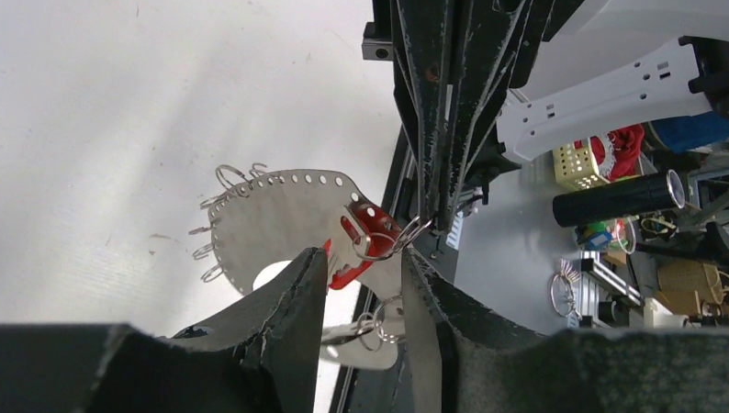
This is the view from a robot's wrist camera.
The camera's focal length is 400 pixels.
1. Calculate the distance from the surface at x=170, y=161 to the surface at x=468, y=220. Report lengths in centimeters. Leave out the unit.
44.7
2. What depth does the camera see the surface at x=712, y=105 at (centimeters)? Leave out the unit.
36.1
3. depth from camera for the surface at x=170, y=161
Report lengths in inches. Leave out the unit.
15.4
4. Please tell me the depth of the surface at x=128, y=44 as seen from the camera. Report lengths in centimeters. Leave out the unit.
39.1
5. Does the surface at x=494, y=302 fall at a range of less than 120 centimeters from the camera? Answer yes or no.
yes
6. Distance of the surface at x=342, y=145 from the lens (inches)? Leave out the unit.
20.7
